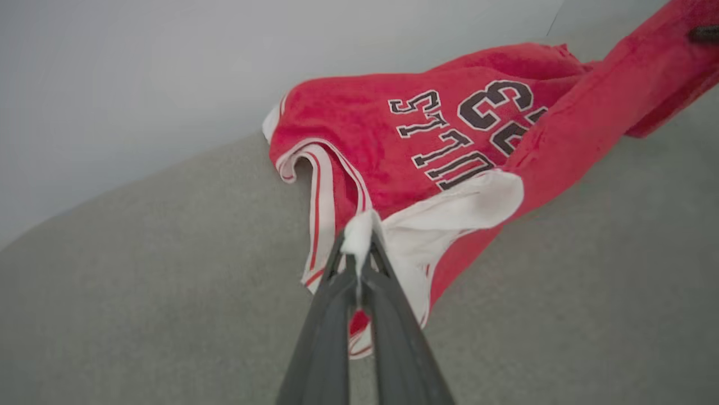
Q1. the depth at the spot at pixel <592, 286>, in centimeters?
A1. approx. 20.2 cm

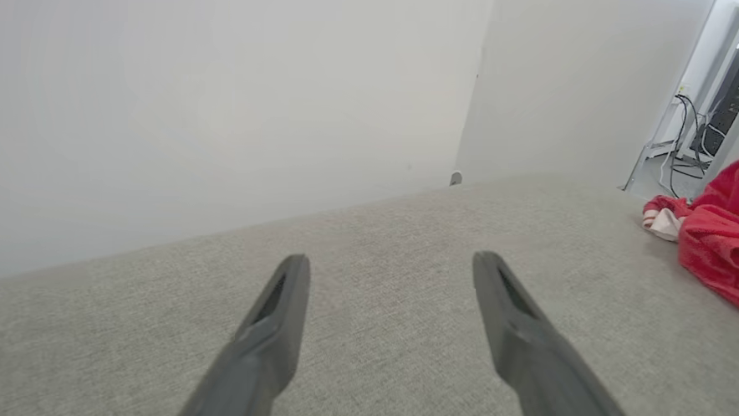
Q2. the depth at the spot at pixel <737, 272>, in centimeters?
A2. approx. 28.1 cm

